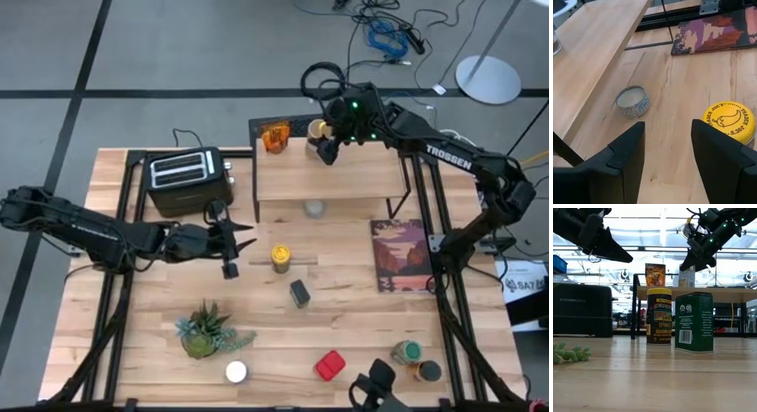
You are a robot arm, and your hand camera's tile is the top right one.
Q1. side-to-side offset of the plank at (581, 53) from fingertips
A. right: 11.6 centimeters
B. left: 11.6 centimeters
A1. B

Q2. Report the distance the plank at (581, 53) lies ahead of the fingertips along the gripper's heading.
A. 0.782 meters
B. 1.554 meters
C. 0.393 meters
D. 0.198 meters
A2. D

